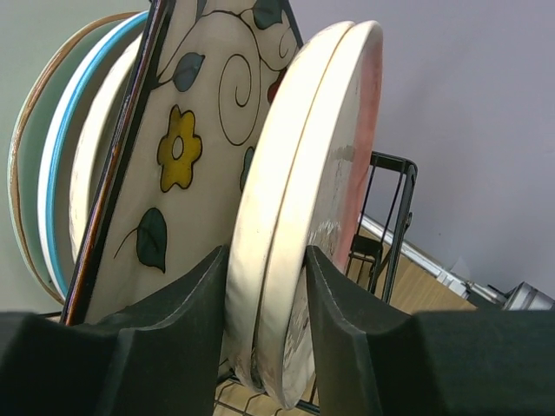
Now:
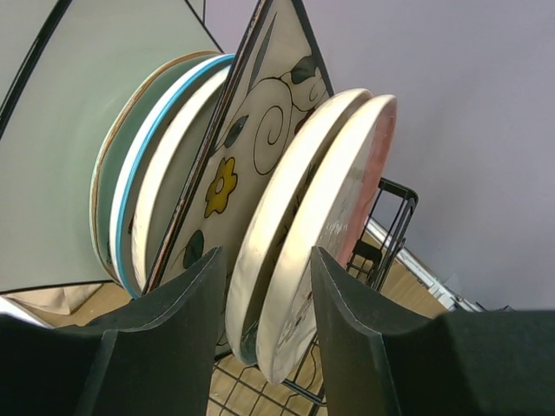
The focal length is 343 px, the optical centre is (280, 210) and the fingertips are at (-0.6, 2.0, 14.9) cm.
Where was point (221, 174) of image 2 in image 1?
[178, 132]
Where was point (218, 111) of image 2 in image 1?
[154, 21]
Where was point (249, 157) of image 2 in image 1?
[214, 118]
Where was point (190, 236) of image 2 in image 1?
[142, 214]
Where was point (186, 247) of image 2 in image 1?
[137, 229]
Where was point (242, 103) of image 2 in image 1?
[191, 30]
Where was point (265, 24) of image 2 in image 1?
out of view
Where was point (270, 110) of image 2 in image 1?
[233, 59]
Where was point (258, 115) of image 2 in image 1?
[218, 60]
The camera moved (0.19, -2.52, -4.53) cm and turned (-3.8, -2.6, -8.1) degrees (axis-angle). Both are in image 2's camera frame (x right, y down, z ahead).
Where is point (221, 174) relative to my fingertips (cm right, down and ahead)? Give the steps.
Same point in image 1: (178, 132)
Lens distortion: small
With the camera's turn undone = (178, 132) rotated by (3.8, 2.6, 8.1) degrees = (207, 96)
Shift in y = 96 - 174 = -78 px
Pixels from centre = 96 - 210 = -114 px
Depth = (focal length * move down - pixels from centre * move ahead) / shift = (343 * (-2.52) - (-114) * (-4.53)) / (-78) = (-864.36 - 516.42) / (-78) = -1380.78 / (-78) = 17.7 cm
Right of the camera = (x - centre x) * depth / focal length = (221 - 280) * 17.7 / 343 = -3.0 cm
Down from the camera = (y - centre y) * depth / focal length = (174 - 210) * 17.7 / 343 = -1.9 cm
Offset = (right, down, depth) - fingertips = (-3.0, -1.9, 17.7) - (-0.6, 2.0, 14.9) = (-2.4, -3.9, 2.8) cm
Between the fingers? no
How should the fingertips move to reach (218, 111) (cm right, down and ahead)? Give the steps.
Same point in image 1: (154, 21)
Lens distortion: small
With the camera's turn undone = (154, 21) rotated by (3.8, 2.6, 8.1) degrees = (197, -22)
Shift in y = -22 - 111 = -133 px
Pixels from centre = -22 - 210 = -232 px
Depth = (focal length * move down - pixels from centre * move ahead) / shift = (343 * (-2.52) - (-232) * (-4.53)) / (-133) = (-864.36 - 1050.96) / (-133) = -1915.32 / (-133) = 14.4 cm
Right of the camera = (x - centre x) * depth / focal length = (218 - 280) * 14.4 / 343 = -2.6 cm
Down from the camera = (y - centre y) * depth / focal length = (111 - 210) * 14.4 / 343 = -4.2 cm
Offset = (right, down, depth) - fingertips = (-2.6, -4.2, 14.4) - (-0.6, 2.0, 14.9) = (-2.0, -6.2, -0.5) cm
Between the fingers? no
